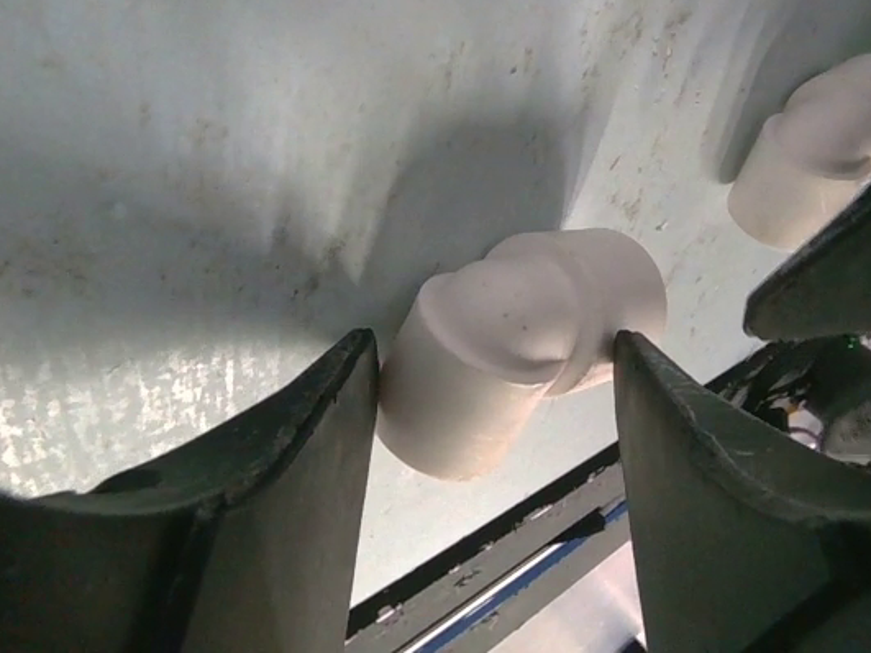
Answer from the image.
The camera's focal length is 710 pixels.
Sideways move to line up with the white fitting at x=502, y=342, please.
right by 0.1cm
